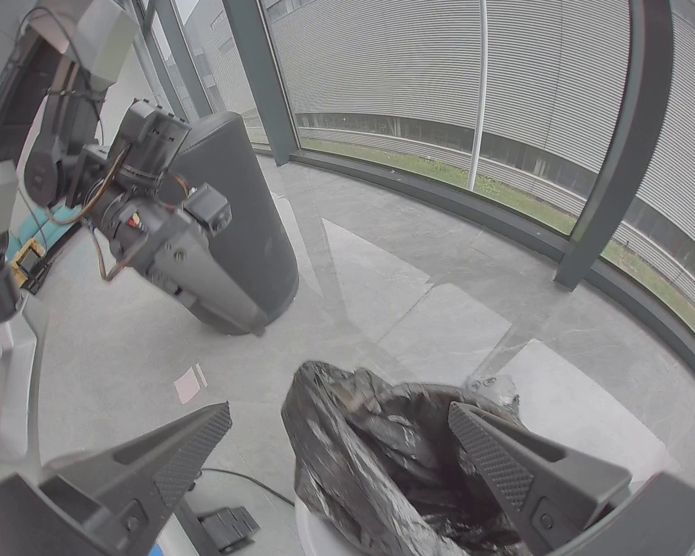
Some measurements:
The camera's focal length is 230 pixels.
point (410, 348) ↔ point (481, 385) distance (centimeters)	16
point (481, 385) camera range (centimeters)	38
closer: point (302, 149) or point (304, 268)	point (304, 268)
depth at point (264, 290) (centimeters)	51
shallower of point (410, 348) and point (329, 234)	point (410, 348)
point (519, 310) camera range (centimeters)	50
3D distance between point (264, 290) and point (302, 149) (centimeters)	112
